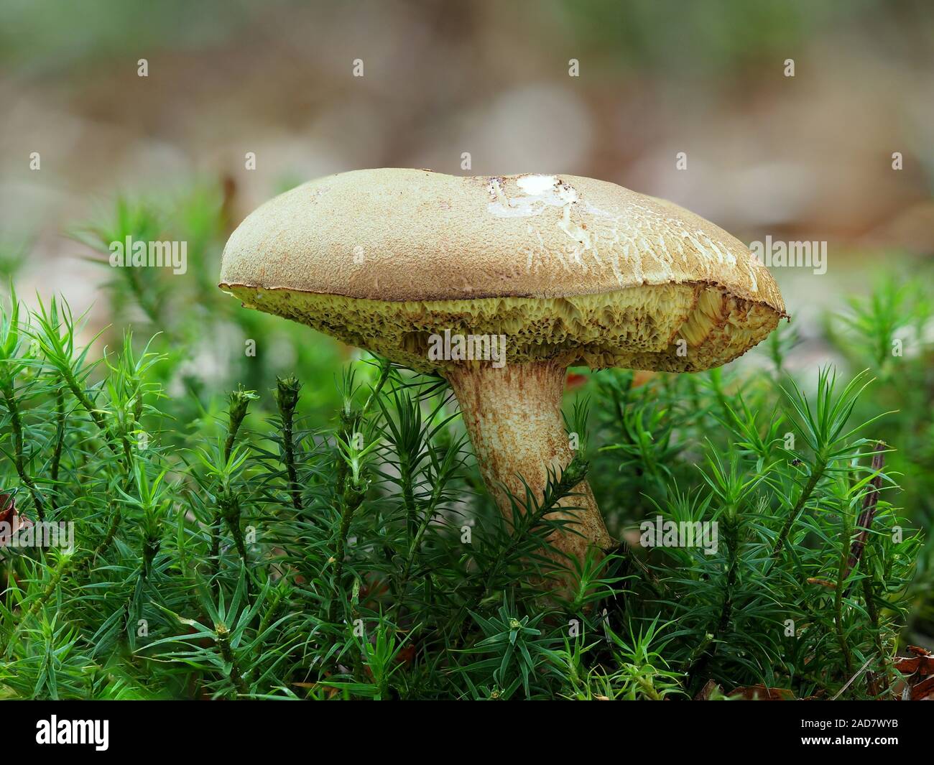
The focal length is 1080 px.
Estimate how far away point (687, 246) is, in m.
0.142
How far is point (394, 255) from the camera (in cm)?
13.5
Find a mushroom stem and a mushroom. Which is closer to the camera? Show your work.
Mushroom stem: pixel (525, 442), depth ≈ 16.3 cm
Mushroom: pixel (504, 289), depth ≈ 13.4 cm
Depths: 13.4 < 16.3
Answer: mushroom
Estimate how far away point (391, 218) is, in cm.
14.0
